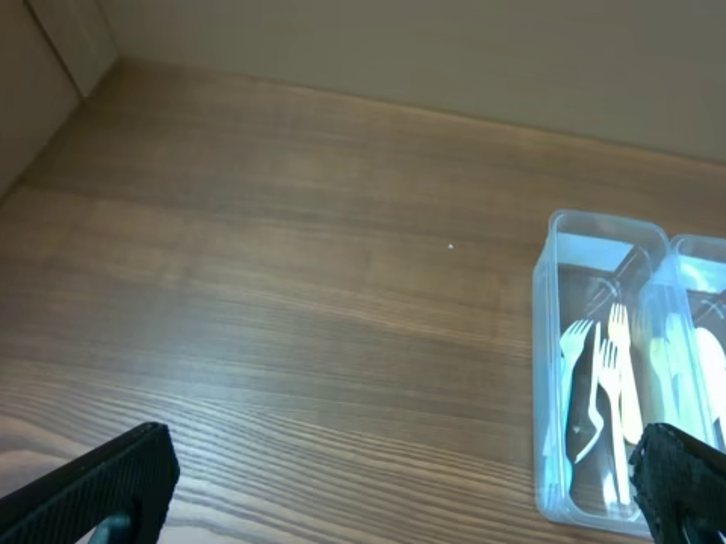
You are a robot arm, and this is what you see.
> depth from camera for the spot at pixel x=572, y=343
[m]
Maybe 0.537m.
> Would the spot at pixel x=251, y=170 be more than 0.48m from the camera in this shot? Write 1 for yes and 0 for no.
1
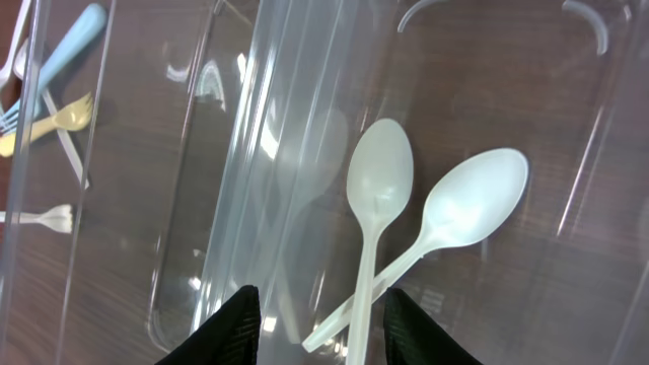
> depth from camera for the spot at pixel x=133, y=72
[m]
Maybe 0.264m.
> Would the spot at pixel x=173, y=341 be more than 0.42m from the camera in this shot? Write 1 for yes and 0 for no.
0
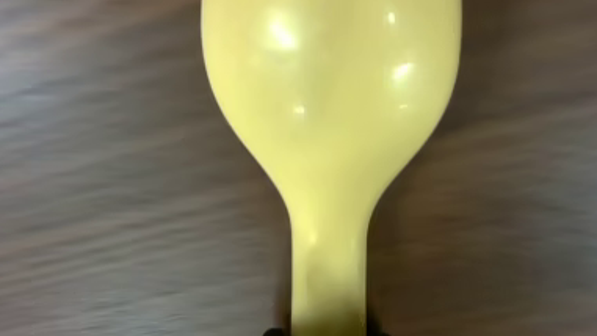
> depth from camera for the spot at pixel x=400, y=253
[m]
Maybe 0.088m.
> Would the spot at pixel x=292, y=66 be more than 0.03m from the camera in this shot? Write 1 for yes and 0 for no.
1
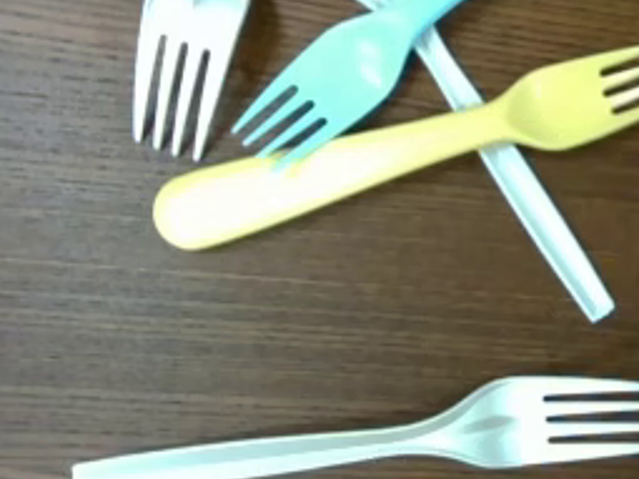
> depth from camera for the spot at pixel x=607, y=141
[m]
Maybe 0.238m.
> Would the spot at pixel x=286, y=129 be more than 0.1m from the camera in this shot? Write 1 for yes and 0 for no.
1
